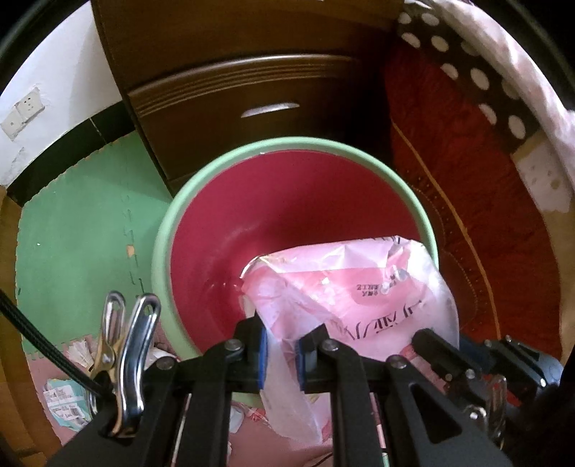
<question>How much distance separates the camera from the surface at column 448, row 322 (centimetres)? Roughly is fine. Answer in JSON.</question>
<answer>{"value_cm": 11}</answer>
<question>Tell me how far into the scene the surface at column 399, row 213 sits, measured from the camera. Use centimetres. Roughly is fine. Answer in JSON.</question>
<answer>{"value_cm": 20}</answer>
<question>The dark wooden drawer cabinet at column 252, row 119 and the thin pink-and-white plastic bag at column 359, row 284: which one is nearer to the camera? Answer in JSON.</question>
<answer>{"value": "thin pink-and-white plastic bag"}</answer>
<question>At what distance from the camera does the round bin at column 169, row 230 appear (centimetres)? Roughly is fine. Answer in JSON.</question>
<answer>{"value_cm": 15}</answer>
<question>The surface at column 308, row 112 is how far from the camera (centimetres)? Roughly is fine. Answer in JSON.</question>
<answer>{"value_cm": 34}</answer>
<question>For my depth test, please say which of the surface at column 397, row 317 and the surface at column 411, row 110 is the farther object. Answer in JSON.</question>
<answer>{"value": "surface at column 411, row 110"}</answer>
